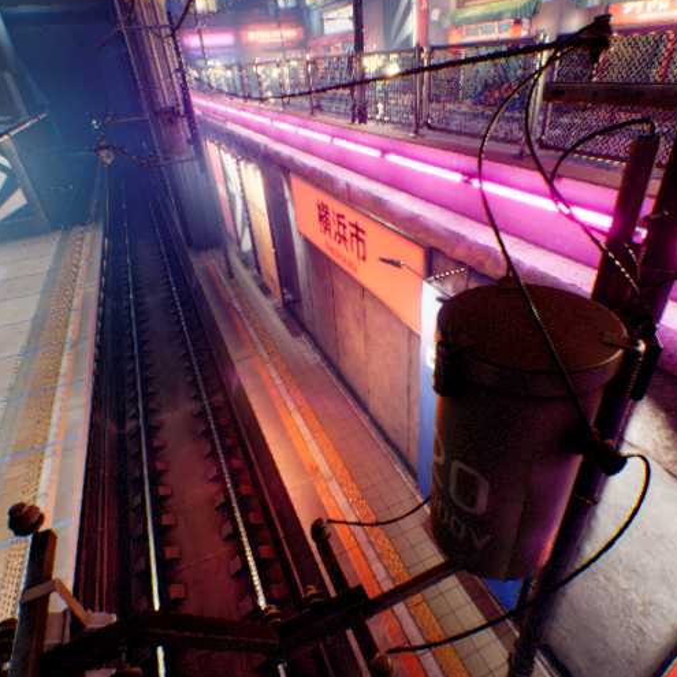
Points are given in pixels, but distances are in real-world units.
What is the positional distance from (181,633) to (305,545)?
26.6 ft

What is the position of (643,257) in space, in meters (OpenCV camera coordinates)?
(1.59, -0.42, 2.27)

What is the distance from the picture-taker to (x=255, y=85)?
50.7 metres

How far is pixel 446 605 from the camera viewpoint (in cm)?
769

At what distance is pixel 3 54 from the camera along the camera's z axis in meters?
31.7

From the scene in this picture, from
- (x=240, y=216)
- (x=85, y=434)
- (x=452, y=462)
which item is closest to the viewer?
(x=452, y=462)

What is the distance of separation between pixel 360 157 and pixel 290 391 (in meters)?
7.07

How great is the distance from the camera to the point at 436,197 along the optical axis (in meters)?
6.88

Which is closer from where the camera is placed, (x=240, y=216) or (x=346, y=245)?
(x=346, y=245)

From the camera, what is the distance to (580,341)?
75.3 inches

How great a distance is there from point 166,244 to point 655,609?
30.8 m

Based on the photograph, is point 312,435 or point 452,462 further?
point 312,435

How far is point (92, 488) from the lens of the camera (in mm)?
11339

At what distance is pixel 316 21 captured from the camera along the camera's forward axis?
3897cm

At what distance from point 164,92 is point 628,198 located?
23.0 m

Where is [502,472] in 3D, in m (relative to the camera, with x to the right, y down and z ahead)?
(0.81, 0.67, 2.13)

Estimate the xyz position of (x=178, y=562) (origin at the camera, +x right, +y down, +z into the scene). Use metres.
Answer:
(-3.75, 5.28, 10.17)

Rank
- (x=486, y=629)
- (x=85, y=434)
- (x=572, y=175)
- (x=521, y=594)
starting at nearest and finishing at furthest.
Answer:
1. (x=572, y=175)
2. (x=521, y=594)
3. (x=486, y=629)
4. (x=85, y=434)

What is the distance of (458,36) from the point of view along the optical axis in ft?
66.8

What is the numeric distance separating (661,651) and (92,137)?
8436 cm

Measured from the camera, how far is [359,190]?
26.9 ft

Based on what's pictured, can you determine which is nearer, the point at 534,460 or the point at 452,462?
the point at 534,460

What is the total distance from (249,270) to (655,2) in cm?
1736
